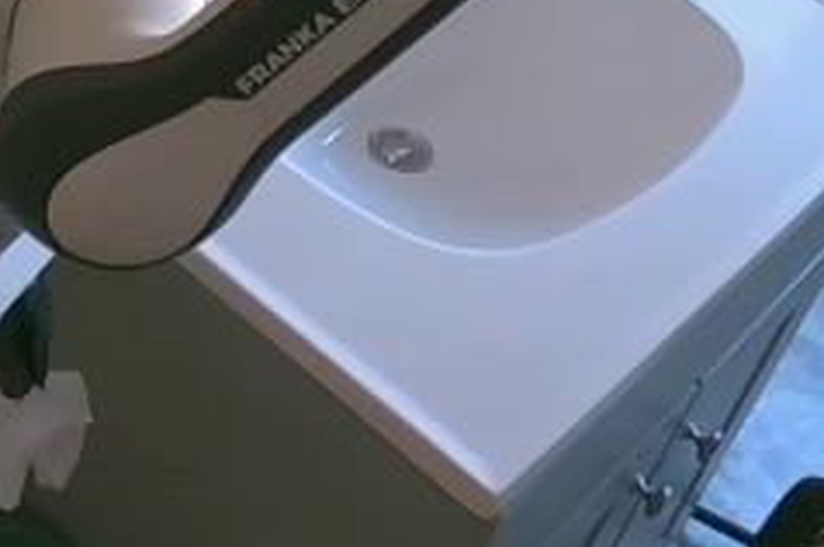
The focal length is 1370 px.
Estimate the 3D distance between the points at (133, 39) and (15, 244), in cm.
21.5
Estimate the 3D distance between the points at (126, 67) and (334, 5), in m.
0.08
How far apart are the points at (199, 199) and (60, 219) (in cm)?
5.4
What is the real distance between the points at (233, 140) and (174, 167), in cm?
2.5
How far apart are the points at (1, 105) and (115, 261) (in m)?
0.11
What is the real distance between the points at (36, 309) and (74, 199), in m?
0.26
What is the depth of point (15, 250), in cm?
71.0
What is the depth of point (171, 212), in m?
0.53
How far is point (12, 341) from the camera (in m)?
0.75
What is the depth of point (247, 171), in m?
0.53
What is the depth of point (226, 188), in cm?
53.3
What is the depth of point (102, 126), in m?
0.51
